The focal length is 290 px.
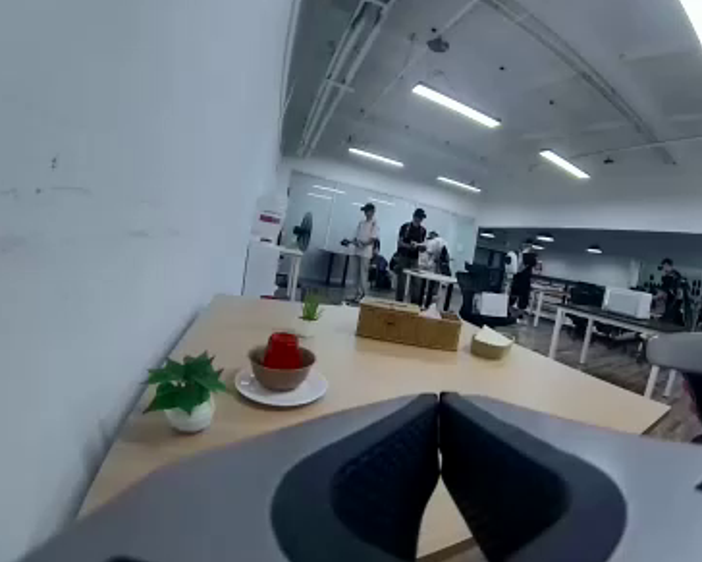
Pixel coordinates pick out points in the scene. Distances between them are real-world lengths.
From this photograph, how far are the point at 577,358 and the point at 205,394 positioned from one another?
12.586 ft

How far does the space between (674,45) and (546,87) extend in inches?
63.46

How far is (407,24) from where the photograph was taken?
95.05 inches

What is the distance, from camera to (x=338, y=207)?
5.22 m

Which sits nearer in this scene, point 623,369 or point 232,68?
point 232,68

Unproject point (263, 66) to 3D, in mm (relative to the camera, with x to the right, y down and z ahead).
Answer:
(-455, -952, 1161)

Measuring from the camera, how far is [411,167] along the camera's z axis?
5.11 m

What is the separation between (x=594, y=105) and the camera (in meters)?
2.45

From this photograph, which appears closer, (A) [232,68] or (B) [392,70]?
(A) [232,68]

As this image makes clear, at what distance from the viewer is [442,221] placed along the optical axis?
16.414 ft

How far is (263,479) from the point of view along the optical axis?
0.202 ft

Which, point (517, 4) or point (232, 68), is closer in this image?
point (232, 68)

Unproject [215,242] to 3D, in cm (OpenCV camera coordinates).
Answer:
(-52.5, -13.9, 112.0)

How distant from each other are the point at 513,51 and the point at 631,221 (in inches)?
130.96

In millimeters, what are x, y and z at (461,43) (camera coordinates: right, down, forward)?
(1078, -2646, 2448)

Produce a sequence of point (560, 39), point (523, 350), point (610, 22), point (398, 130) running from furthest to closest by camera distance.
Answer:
point (398, 130) → point (560, 39) → point (610, 22) → point (523, 350)

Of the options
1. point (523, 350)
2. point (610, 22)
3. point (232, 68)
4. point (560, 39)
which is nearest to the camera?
point (232, 68)

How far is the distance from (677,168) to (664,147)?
0.59 m

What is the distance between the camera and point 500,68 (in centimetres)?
261.3

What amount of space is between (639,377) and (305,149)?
20.332ft

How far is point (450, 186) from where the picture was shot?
5.02 metres

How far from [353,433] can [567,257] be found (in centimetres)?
559.8

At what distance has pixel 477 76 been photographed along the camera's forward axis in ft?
9.50
